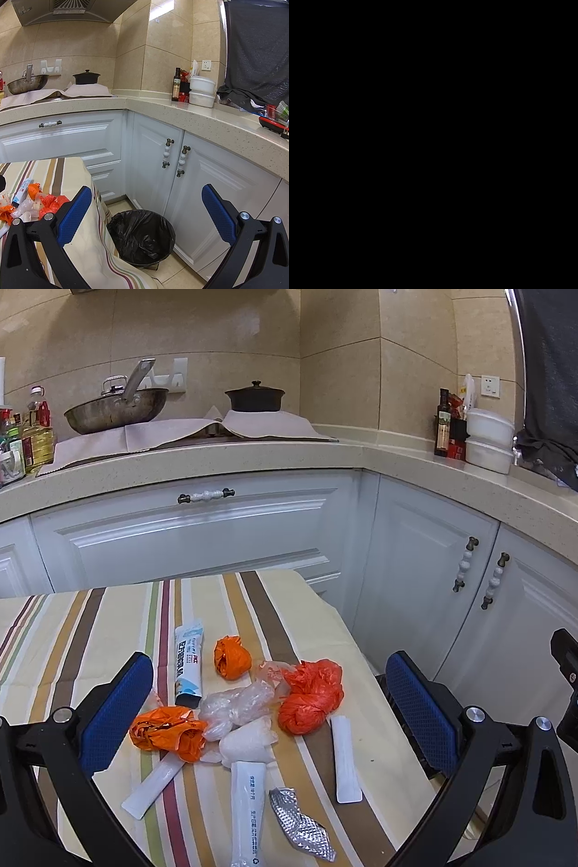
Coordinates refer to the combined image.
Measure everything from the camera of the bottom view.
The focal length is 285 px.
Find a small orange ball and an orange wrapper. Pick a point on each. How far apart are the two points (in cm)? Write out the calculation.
Small orange ball: at (232, 657), depth: about 28.9 cm
Orange wrapper: at (168, 732), depth: about 19.0 cm
Gap in the image plane: about 5.5 cm
Depth gap = 28.9 - 19.0 = 9.9 cm
Straight-line distance = sqrt(gap in the image plane^2 + depth gap^2) = sqrt(5.5^2 + 9.9^2) = 11.3 cm
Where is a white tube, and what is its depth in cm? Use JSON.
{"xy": [188, 661], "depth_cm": 29.5}
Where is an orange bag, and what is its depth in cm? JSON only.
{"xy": [311, 698], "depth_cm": 24.3}
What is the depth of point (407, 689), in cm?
9.1
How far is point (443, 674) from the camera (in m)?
0.564
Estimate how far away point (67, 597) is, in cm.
43.1
